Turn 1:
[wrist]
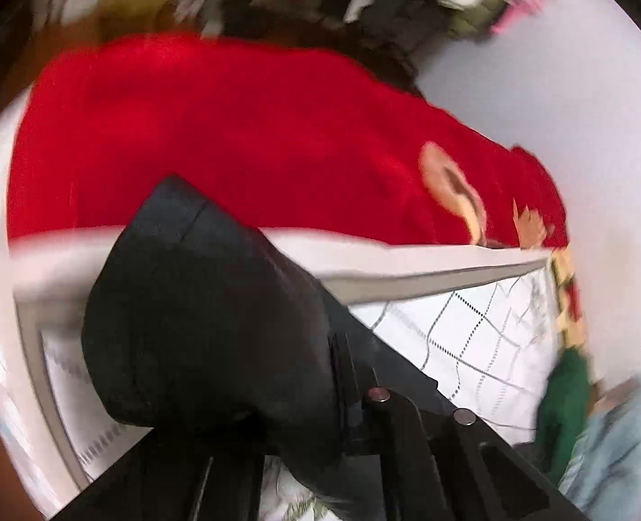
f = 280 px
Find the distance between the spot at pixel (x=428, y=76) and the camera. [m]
roughly 1.443 m
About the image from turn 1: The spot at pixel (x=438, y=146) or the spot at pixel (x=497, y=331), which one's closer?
the spot at pixel (x=497, y=331)
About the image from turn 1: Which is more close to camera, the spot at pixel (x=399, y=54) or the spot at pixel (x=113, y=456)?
the spot at pixel (x=113, y=456)
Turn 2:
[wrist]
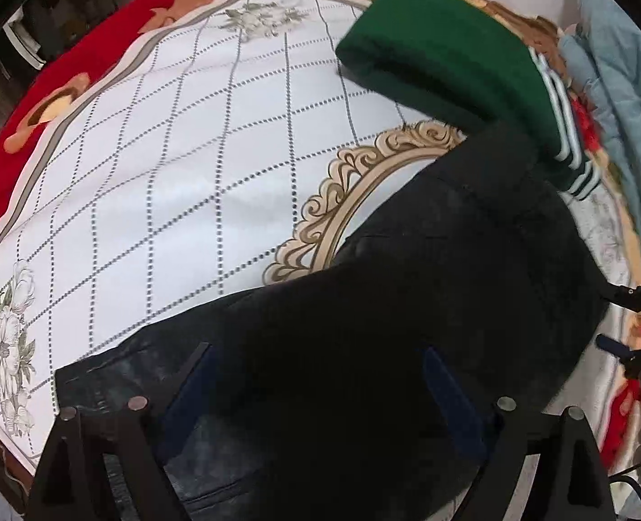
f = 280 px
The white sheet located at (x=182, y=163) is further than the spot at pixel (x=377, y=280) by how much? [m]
roughly 0.044 m
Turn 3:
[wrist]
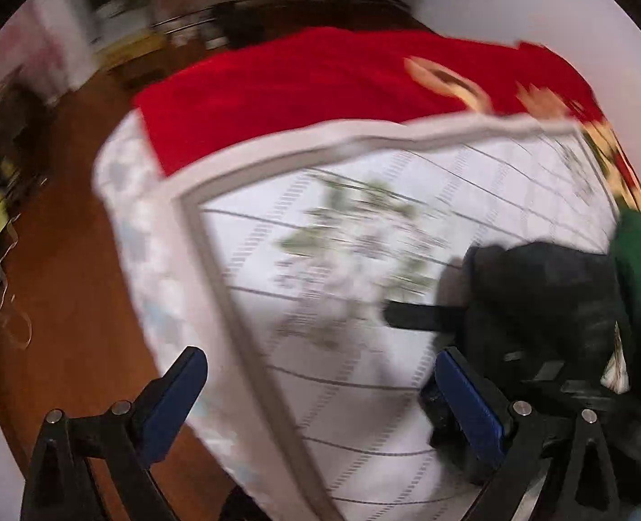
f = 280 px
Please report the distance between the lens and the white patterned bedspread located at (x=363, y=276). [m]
roughly 0.216 m
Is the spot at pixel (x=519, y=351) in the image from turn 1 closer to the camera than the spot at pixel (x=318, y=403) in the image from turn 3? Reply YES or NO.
NO
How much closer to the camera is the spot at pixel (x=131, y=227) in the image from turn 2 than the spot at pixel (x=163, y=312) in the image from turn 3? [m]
0.035 m
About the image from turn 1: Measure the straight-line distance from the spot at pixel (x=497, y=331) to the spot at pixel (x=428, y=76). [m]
roughly 1.804 m
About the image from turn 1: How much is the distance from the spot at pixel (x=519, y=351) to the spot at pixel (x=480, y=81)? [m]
roughly 1.554 m
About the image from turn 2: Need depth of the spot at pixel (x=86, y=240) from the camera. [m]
roughly 0.156 m
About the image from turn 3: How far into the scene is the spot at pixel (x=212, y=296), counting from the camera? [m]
roughly 0.202 m
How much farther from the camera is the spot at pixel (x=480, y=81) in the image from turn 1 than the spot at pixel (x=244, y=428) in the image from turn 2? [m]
1.050 m
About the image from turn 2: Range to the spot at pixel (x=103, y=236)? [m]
roughly 0.159 m
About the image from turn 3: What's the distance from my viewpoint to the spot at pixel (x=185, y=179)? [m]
roughly 0.224 m
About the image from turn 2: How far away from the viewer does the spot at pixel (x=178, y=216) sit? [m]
roughly 0.171 m
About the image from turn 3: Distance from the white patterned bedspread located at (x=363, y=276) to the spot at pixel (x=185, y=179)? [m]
roughly 0.179 m
